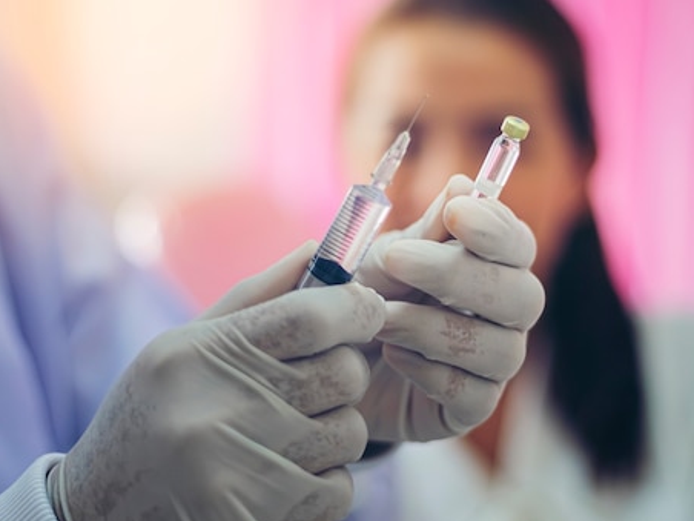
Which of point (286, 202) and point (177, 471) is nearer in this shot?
point (177, 471)

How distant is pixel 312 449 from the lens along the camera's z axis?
398 millimetres

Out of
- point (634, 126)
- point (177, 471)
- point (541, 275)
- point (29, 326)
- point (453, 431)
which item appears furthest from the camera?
point (634, 126)

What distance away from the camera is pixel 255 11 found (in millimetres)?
1031

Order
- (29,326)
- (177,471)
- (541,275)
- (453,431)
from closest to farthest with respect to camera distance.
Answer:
(177,471), (453,431), (29,326), (541,275)

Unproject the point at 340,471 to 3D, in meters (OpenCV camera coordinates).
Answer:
(0.00, 0.10, 0.41)

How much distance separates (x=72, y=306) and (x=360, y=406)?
230 millimetres

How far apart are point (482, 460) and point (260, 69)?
519 millimetres

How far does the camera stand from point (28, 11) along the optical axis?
1.00 m

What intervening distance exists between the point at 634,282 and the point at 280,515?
625 millimetres

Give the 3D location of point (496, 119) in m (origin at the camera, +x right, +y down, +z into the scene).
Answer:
(0.10, -0.09, 0.60)

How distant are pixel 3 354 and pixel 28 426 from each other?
5cm

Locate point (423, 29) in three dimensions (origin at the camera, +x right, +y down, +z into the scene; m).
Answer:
(0.06, -0.18, 0.69)

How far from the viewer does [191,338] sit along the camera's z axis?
1.30ft

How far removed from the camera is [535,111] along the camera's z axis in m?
0.65

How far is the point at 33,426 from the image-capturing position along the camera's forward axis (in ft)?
1.74

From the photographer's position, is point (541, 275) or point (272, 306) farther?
point (541, 275)

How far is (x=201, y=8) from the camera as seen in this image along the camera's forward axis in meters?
1.05

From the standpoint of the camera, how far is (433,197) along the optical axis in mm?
475

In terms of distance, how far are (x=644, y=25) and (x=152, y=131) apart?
56cm

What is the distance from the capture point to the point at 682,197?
35.6 inches

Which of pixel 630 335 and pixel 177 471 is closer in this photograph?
pixel 177 471

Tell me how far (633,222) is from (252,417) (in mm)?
643
